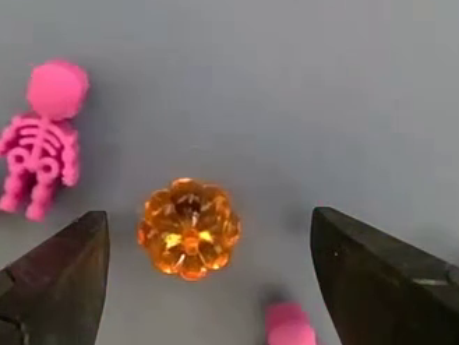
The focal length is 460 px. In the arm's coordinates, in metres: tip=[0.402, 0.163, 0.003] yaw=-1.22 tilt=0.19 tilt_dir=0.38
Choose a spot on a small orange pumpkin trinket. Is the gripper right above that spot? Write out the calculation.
Small orange pumpkin trinket: at (190, 229)
Going straight down, the gripper lands at: (209, 236)
Offset right in the picture ≈ -0.005 m
Offset up in the picture ≈ 0.004 m
Picture right, in the arm's axes = (cos(yaw), sin(yaw)) = (cos(-1.22), sin(-1.22)) = (0.344, -0.939)
Picture up, in the arm's axes = (-sin(yaw), cos(yaw)) = (0.939, 0.344)
Move = offset right · picture right + offset up · picture up = -0.005 · (0.344, -0.939) + 0.004 · (0.939, 0.344) = (0.002, 0.006) m
Target = tip + move = (0.402, 0.163) + (0.002, 0.006) = (0.404, 0.169) m
Length of the move = √(0.002² + 0.006²) = 0.006 m
Lined up (within 0.02 m)? 0.006 < 0.02, so yes
